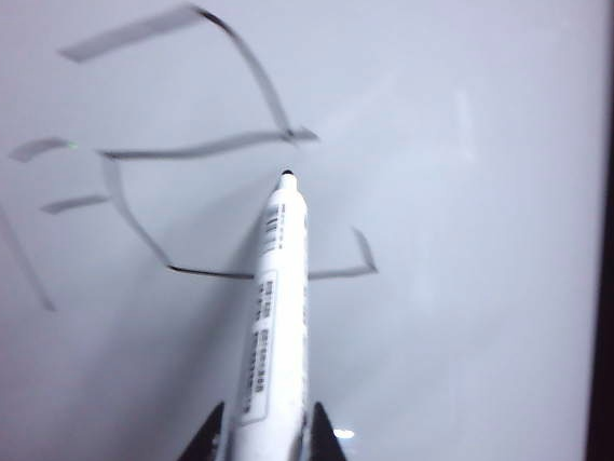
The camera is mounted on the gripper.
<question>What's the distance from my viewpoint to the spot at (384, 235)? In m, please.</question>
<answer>0.203m</answer>
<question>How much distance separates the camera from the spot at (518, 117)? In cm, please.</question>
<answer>16.3cm</answer>
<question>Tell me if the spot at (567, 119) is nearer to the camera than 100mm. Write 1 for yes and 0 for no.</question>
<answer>0</answer>
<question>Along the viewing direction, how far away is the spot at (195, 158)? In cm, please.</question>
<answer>20.3cm</answer>
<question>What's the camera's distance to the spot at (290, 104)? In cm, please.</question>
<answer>18.0cm</answer>
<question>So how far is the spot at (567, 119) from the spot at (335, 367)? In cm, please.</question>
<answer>16.1cm</answer>
